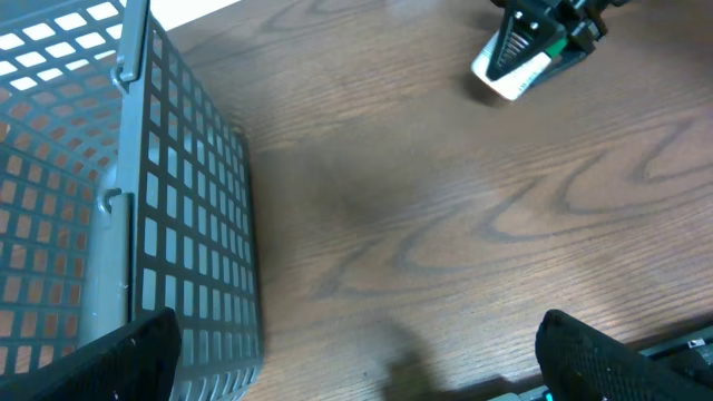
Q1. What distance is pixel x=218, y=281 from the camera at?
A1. Approx. 33.1 cm

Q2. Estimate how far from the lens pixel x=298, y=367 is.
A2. Approx. 42.3 cm

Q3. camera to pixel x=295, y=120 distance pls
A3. Approx. 54.9 cm

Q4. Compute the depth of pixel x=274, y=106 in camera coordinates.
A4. Approx. 56.5 cm

